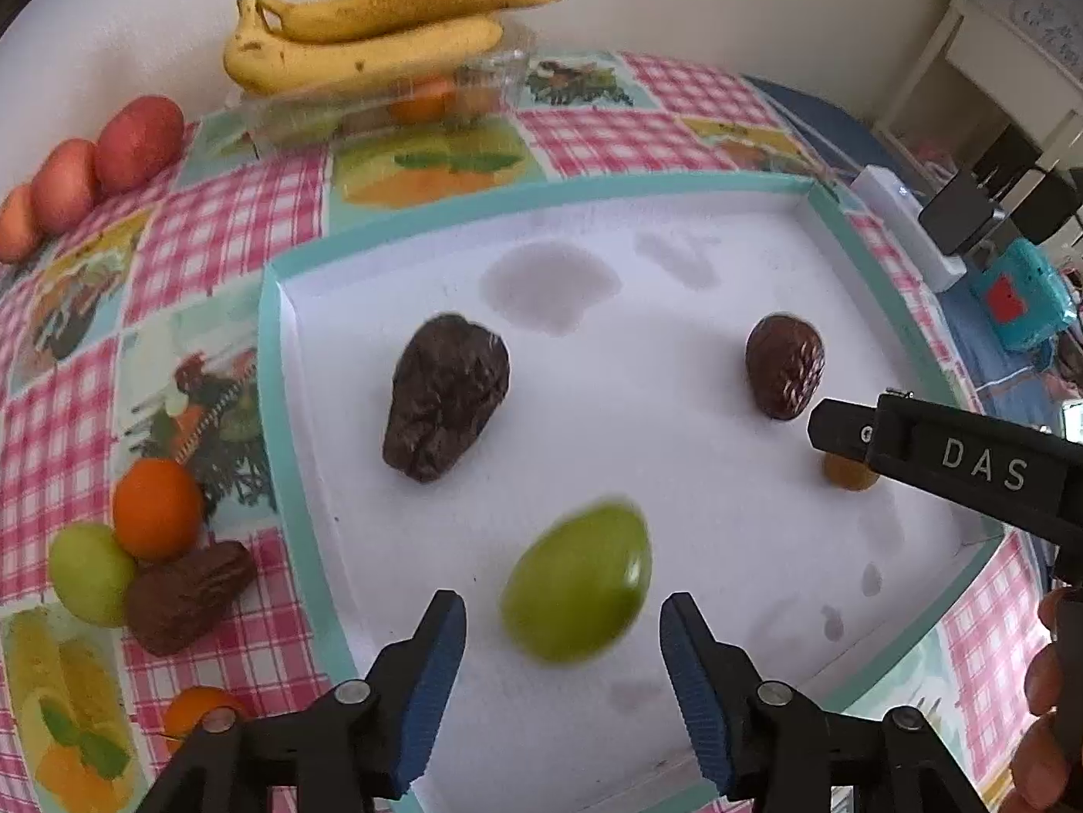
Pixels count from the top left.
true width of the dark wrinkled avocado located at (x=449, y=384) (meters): 0.033
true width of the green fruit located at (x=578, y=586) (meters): 0.035
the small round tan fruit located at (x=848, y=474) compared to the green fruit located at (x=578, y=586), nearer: green fruit
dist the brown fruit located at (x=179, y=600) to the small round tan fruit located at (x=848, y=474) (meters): 0.245
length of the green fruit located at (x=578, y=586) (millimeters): 49
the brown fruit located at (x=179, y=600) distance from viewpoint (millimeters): 110
